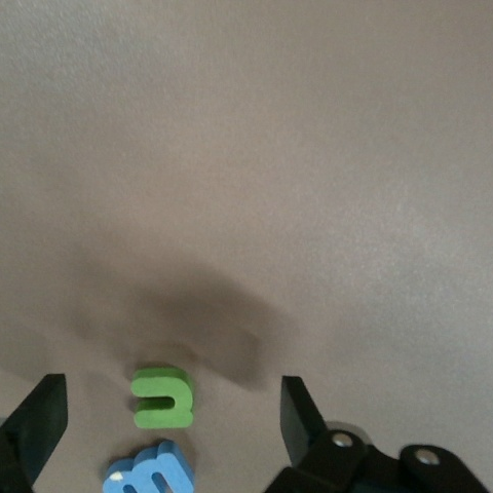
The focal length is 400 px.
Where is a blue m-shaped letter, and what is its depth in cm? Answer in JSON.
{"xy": [149, 476], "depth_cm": 16.6}
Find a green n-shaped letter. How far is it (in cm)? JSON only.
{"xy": [163, 396], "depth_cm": 16.7}
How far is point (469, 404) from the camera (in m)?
0.166
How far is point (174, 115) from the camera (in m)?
0.141
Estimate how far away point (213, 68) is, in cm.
13.8
